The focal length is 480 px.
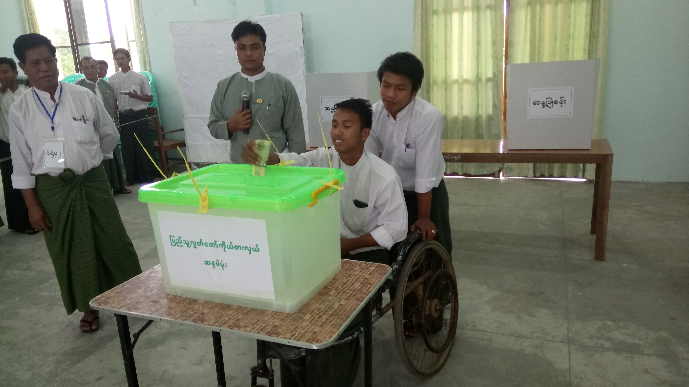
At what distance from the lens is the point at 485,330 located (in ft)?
6.90

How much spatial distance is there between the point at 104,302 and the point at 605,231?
8.38ft

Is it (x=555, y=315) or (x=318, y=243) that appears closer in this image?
(x=318, y=243)

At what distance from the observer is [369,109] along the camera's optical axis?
1.74 meters

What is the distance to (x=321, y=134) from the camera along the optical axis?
3.09m

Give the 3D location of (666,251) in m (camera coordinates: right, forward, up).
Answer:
(1.88, 2.82, -0.34)

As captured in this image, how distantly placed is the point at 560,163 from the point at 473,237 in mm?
925

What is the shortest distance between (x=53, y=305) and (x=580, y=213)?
11.4 feet

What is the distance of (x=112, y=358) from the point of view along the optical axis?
203 centimetres

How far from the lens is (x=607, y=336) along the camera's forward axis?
200cm

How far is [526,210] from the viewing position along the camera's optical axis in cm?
374

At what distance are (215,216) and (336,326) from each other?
13.7 inches

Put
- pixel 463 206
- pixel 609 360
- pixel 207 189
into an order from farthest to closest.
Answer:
pixel 463 206, pixel 609 360, pixel 207 189

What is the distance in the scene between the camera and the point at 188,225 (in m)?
1.07

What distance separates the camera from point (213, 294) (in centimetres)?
112

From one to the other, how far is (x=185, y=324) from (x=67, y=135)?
135 cm

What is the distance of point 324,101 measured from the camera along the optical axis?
2.89 metres

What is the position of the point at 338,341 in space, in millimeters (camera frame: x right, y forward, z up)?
(-15, 1246, -383)

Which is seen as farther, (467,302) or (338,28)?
(338,28)

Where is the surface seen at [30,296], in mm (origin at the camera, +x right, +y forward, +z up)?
(-1735, 2666, -569)

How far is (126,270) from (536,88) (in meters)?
2.29

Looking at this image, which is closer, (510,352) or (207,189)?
(207,189)

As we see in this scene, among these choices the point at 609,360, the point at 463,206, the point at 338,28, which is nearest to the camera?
the point at 609,360
